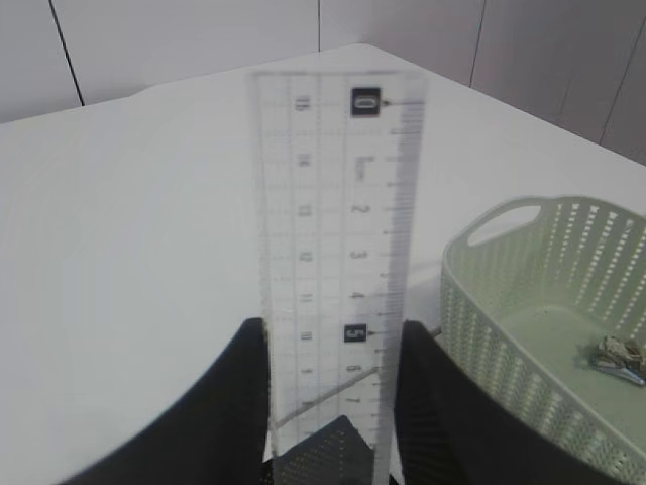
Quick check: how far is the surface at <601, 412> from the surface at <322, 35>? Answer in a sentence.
A string stretched from the surface at <601, 412> to the surface at <322, 35> would measure 748 millimeters.
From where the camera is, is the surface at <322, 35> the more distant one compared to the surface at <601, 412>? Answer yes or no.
Yes.
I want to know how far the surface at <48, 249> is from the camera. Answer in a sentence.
In this image, the depth of the surface at <48, 249> is roughly 455 millimeters.
